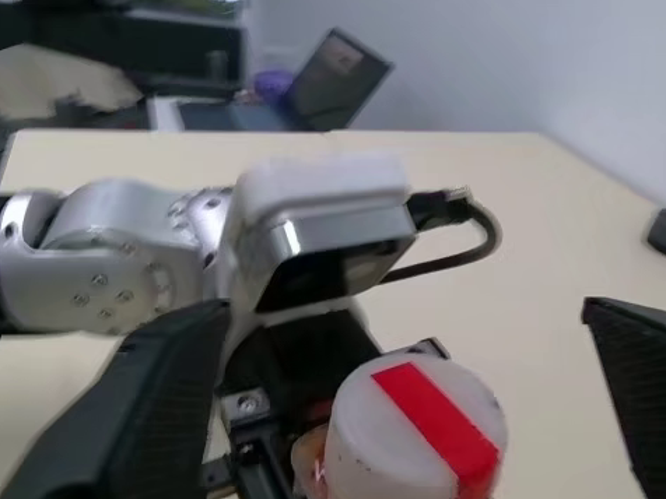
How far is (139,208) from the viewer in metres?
0.218

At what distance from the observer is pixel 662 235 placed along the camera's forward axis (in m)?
0.579

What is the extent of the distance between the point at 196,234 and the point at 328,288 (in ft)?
0.263

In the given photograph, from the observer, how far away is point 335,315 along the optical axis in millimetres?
193

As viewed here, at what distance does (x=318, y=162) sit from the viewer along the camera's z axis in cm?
14.1

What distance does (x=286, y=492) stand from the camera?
142 millimetres

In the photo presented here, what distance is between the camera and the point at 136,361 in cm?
7.4

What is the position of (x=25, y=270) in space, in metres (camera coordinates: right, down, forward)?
(-0.116, 0.008, 0.210)

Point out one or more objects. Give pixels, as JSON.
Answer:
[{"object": "whitish cap", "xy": [407, 452]}]

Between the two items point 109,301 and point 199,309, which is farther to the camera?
point 109,301

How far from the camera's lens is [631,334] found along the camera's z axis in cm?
8.5

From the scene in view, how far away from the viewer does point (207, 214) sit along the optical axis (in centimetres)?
21.9

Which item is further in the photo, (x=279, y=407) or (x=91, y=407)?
(x=279, y=407)

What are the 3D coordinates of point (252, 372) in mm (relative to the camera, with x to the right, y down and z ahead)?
(-26, 40, 178)

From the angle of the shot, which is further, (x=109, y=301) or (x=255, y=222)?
(x=109, y=301)

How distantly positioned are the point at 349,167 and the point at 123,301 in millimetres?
123

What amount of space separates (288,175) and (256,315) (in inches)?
2.08

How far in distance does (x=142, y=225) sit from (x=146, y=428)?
6.21 inches
